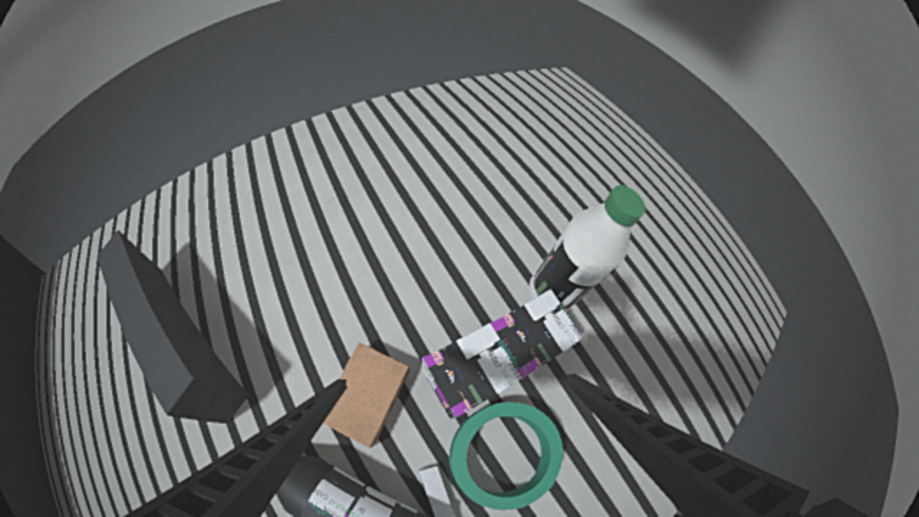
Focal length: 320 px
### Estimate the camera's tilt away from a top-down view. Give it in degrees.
30

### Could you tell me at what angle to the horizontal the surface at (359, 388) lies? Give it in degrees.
0

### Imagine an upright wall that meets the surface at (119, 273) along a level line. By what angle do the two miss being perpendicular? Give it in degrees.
0

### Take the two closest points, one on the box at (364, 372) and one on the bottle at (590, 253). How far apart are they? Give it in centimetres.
15.0

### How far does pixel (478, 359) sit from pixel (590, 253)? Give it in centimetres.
12.4

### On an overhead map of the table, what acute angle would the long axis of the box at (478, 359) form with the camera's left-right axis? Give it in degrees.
30

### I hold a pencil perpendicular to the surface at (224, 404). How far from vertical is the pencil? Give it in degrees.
90

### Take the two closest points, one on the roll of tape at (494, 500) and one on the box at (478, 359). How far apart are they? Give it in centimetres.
0.6

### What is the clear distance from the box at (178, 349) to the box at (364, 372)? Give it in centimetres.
8.5

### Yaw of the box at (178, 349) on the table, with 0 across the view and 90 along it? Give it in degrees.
34

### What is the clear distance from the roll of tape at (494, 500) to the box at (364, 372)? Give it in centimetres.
6.2

